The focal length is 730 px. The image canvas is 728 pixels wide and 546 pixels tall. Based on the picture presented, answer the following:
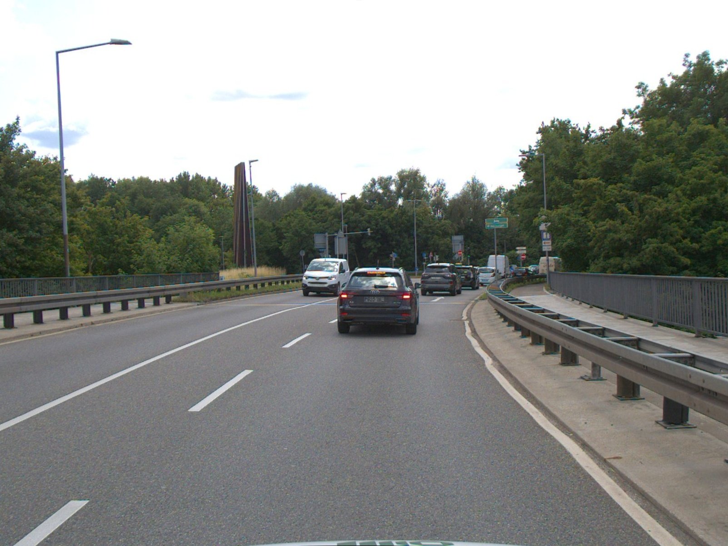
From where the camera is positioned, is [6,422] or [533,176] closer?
[6,422]

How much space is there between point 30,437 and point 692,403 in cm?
552

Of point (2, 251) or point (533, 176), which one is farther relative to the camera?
point (533, 176)

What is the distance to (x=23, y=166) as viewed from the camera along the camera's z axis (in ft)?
84.1

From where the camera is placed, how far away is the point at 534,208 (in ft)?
176

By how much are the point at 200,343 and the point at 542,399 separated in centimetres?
804

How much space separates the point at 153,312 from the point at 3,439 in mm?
16692

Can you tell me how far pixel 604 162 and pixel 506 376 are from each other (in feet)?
120

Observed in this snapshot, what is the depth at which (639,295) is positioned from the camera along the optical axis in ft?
53.3

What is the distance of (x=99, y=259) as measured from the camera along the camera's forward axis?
37677 mm

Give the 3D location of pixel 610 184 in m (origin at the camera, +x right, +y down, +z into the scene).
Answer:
(14.12, -4.81, 42.18)

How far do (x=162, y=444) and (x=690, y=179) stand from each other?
3883 centimetres

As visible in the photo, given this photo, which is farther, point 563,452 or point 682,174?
point 682,174

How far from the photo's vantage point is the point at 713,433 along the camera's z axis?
6.08 meters

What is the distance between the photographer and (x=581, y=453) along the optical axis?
6016 mm

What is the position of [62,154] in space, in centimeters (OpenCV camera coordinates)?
(-1042, -388, 2522)

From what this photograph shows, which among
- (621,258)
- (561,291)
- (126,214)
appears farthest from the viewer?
(126,214)

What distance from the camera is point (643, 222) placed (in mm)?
36291

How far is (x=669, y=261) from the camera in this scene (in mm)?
37080

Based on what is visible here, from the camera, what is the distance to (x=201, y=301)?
27.9m

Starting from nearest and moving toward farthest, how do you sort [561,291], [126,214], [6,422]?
[6,422], [561,291], [126,214]

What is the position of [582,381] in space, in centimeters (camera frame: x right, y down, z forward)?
(266, 125, 899)

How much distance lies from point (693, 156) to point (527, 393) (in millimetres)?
39433
